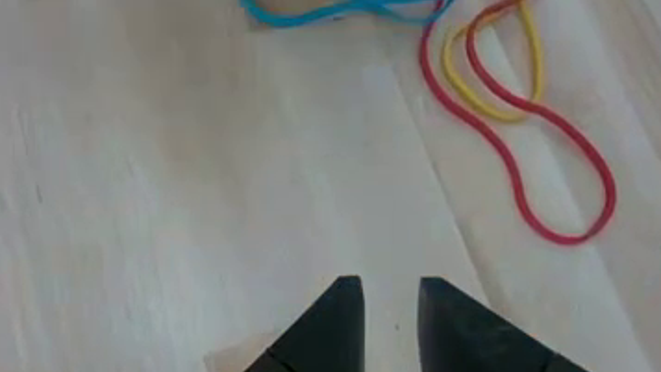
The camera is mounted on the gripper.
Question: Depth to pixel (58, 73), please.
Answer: ~17.8 centimetres

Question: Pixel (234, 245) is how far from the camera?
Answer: ~17.4 centimetres

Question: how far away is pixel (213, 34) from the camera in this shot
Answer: ~19.4 centimetres

